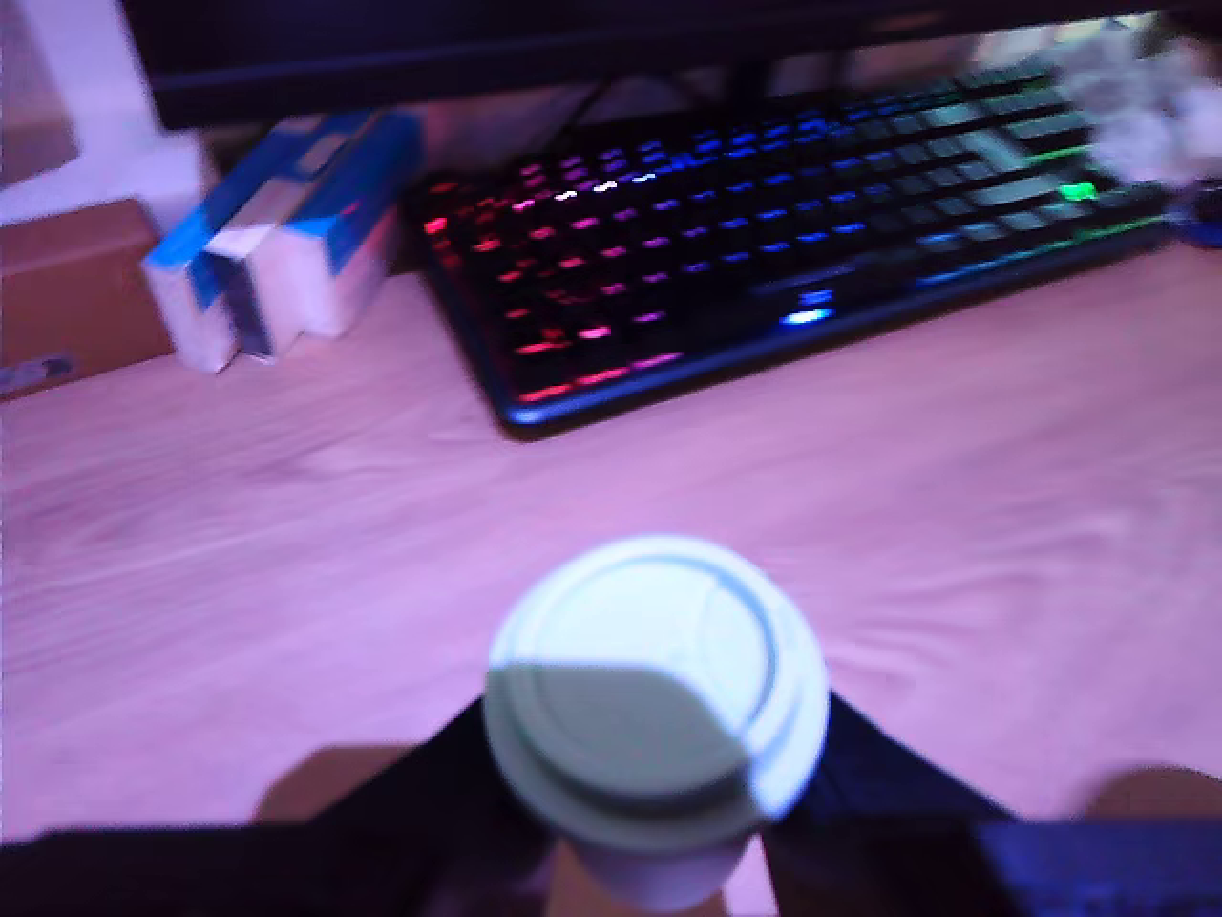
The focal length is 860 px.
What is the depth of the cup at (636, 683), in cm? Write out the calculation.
True size ≈ 3.3 cm
Endpoints: (538, 585), (773, 820)
Size in pixels = √((773 - 538)² + (820 - 585)²) = 332 px
Depth = focal length · true size / size in pixels = 860 · 3.3 / 332 = 8.5 cm
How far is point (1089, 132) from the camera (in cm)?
44.4
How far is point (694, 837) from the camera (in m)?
0.080
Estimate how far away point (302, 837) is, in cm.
5.5
